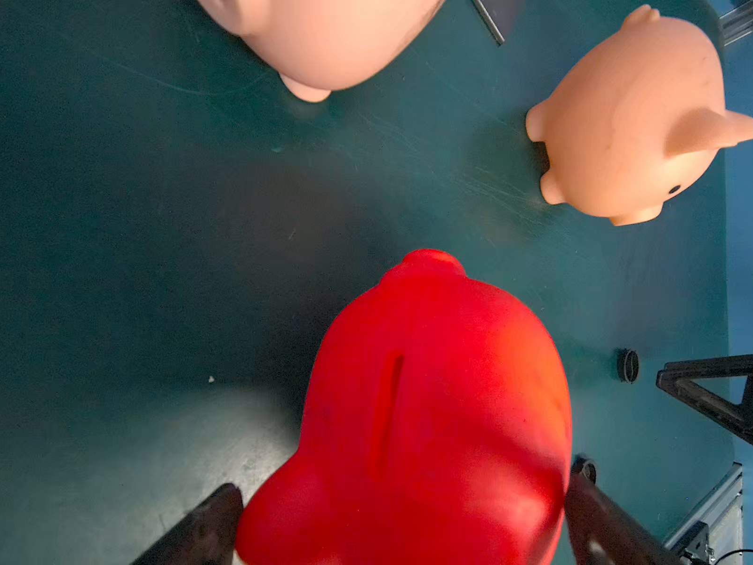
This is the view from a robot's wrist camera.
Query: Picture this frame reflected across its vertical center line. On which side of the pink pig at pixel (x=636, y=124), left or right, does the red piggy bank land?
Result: right
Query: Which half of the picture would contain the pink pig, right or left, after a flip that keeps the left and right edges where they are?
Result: right
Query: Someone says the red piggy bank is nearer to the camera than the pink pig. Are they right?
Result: yes
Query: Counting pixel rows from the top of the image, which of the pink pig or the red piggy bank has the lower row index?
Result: the pink pig
